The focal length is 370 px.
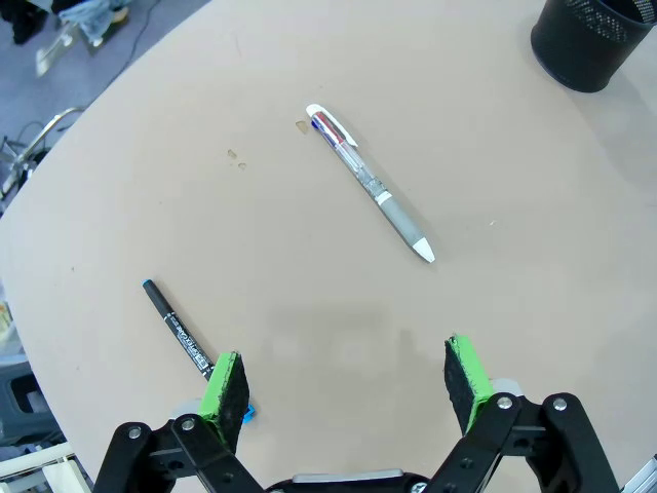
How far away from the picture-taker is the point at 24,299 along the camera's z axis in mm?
303

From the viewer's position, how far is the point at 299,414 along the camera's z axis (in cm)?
24.5

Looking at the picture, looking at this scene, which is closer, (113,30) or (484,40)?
(484,40)

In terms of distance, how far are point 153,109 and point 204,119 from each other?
6.0 cm

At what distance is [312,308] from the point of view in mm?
252

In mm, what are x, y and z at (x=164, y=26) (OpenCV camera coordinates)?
(-751, -1037, 1374)

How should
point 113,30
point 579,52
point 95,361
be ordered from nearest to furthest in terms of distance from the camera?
1. point 579,52
2. point 95,361
3. point 113,30

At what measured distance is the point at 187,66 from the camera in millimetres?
294

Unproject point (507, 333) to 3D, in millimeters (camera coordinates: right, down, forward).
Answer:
(121, 55, 227)

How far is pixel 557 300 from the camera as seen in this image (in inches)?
8.78

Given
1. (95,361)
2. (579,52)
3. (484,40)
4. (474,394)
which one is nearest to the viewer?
(474,394)

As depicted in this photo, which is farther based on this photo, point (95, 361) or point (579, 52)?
point (95, 361)

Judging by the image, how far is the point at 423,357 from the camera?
0.773ft

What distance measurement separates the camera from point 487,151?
0.243 m

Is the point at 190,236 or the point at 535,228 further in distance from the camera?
the point at 190,236

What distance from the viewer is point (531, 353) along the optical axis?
0.223m

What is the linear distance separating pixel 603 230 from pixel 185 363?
331mm

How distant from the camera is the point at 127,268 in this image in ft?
0.922

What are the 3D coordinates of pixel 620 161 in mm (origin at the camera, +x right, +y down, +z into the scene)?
(231, -71, 222)

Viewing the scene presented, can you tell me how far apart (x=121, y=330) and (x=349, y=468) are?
0.214 metres

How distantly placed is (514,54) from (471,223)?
0.150 metres

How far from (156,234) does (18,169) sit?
162.2 cm

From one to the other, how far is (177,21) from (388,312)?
1.721 metres
